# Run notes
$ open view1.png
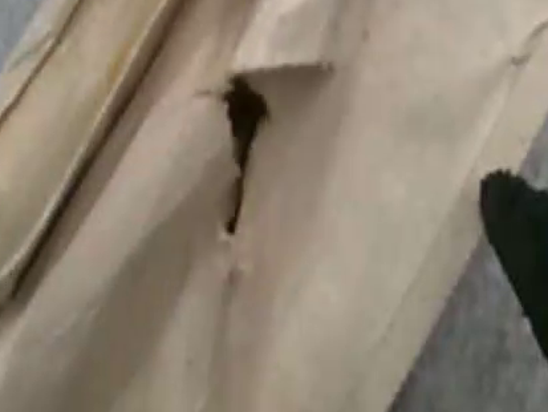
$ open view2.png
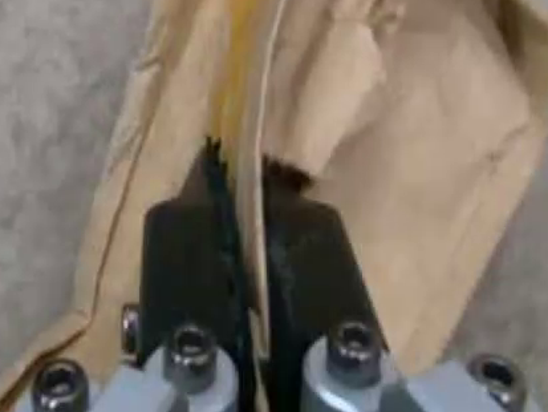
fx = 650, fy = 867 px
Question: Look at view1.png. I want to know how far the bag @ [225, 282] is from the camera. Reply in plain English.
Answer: Relative to the camera, the bag @ [225, 282] sits at a depth of 11.5 centimetres.

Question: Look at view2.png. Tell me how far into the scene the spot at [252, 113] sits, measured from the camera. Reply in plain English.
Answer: The range from the camera to the spot at [252, 113] is 12.2 centimetres.

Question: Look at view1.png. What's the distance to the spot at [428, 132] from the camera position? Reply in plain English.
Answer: The distance between the camera and the spot at [428, 132] comes out to 12.3 centimetres.

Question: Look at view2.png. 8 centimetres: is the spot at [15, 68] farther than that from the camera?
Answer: yes

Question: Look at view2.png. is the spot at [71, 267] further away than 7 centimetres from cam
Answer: yes

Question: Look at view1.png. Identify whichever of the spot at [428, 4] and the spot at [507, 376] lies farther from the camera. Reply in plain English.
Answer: As for the spot at [428, 4] and the spot at [507, 376], the farther away is the spot at [507, 376].

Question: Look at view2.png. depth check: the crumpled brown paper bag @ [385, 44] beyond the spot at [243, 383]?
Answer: yes

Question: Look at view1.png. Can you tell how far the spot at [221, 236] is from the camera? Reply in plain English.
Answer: The depth of the spot at [221, 236] is 11.6 centimetres.

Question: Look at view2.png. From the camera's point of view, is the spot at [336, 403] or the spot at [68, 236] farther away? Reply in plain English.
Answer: Of the spot at [68, 236] and the spot at [336, 403], the one with the larger depth is the spot at [68, 236].

